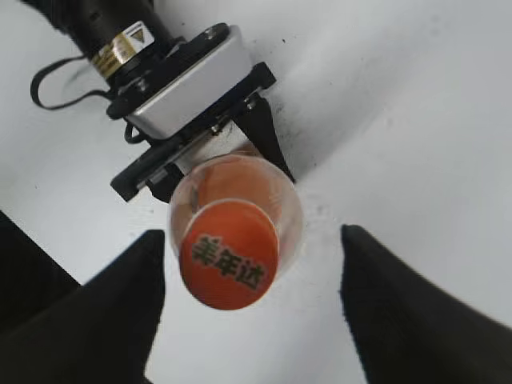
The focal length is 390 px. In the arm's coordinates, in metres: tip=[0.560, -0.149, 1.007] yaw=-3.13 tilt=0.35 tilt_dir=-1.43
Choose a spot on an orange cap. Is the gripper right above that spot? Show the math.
Orange cap: pixel (229, 254)
Going straight down, the gripper lands at: (254, 259)
Error right in the image ≈ -0.007 m
Error up in the image ≈ 0.006 m
Image right, in the arm's axes = (cos(yaw), sin(yaw)) = (cos(-3.13), sin(-3.13)) = (-1.000, -0.012)
Image up, in the arm's axes = (-sin(yaw), cos(yaw)) = (0.012, -1.000)
Move = error right × image right + error up × image up = -0.007 × (-1.000, -0.012) + 0.006 × (0.012, -1.000) = (0.007, -0.006) m
Target = tip + move = (0.560, -0.149) + (0.007, -0.006) = (0.567, -0.155) m
Length of the move = √(0.007² + (-0.006)²) = 0.009 m
Lined up (within 0.02 m)? 0.009 < 0.02, so yes
